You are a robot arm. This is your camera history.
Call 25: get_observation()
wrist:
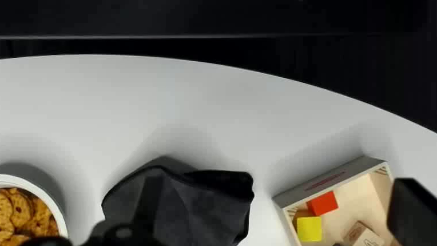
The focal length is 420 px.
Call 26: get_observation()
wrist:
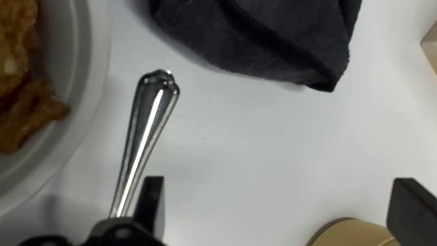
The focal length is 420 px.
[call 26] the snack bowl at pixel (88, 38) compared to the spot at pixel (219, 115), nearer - The snack bowl at pixel (88, 38).
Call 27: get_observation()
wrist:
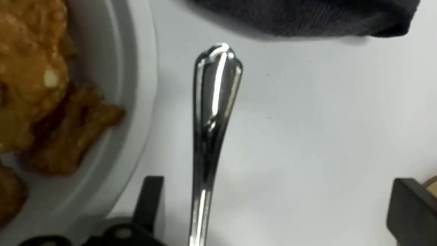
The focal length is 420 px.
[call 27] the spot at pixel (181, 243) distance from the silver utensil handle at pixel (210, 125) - 8.1 cm.
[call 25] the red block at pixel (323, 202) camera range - 50.9 cm.
